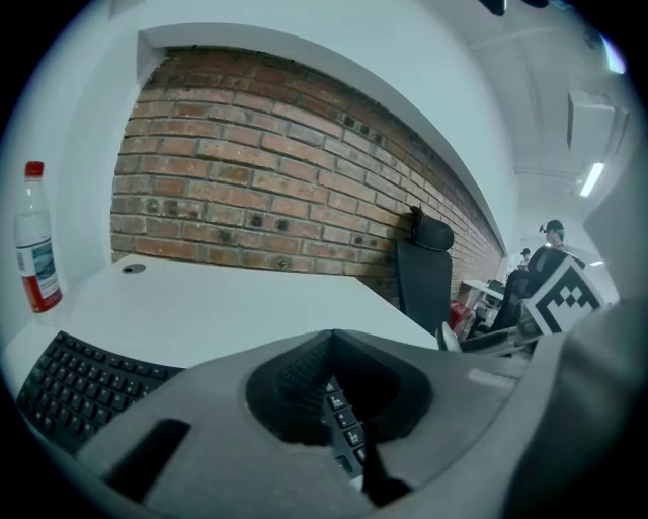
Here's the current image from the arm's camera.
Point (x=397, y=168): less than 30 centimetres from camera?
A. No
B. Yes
A. No
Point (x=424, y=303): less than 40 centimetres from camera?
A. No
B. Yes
A. No
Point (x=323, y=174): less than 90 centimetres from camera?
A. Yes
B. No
A. Yes
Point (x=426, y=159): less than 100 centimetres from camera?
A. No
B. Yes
B. Yes
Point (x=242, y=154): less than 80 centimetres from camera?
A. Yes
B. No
A. Yes
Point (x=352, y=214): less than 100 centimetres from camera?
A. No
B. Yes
B. Yes
